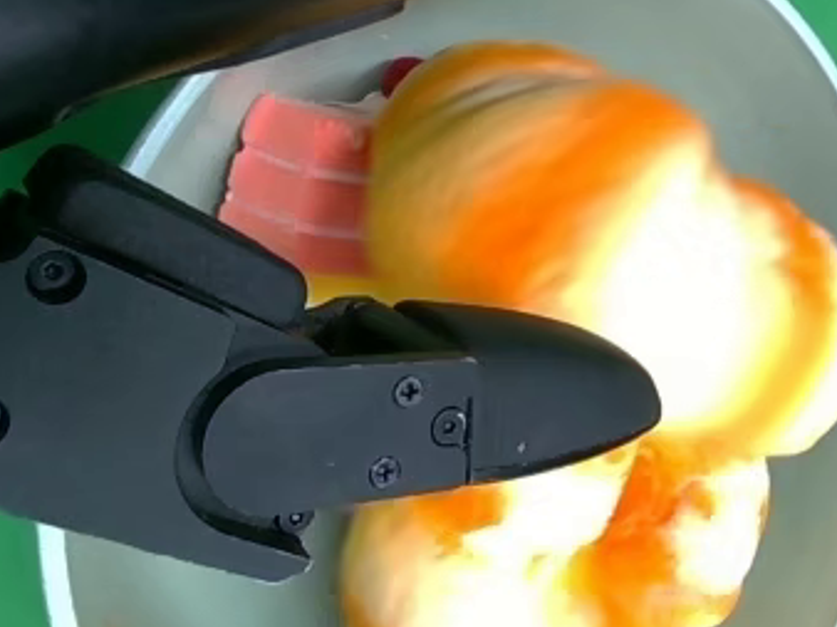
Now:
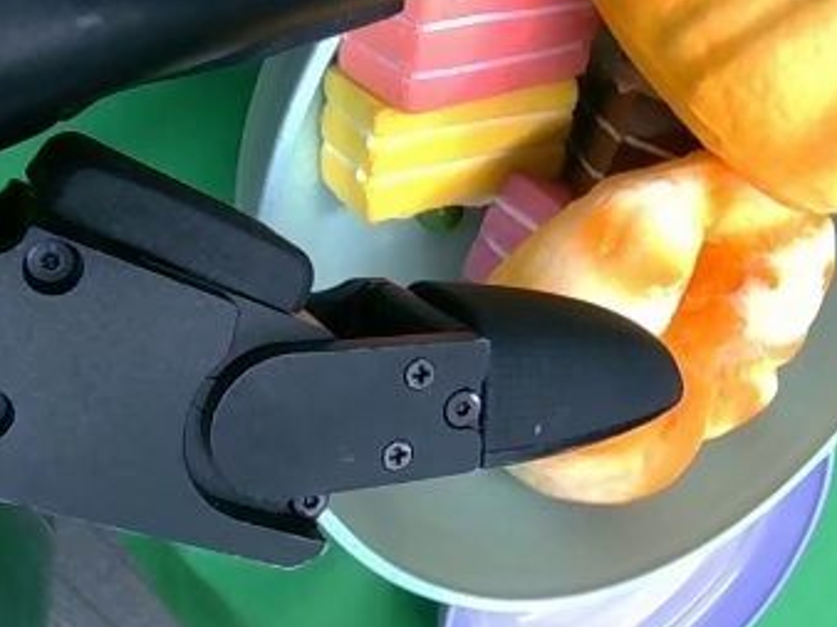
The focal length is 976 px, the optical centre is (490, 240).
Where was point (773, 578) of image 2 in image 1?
out of view
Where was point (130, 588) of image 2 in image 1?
out of view
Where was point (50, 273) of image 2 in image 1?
on the gripper
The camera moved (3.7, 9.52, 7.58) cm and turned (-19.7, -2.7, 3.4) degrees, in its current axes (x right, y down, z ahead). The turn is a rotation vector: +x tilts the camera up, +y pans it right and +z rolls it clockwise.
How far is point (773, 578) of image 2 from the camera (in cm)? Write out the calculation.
In image 1: out of view, so can't triangulate
Estimated depth ~ 43.4 cm
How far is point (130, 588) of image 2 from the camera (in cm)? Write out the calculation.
In image 1: out of view, so can't triangulate
Estimated depth ~ 113.7 cm
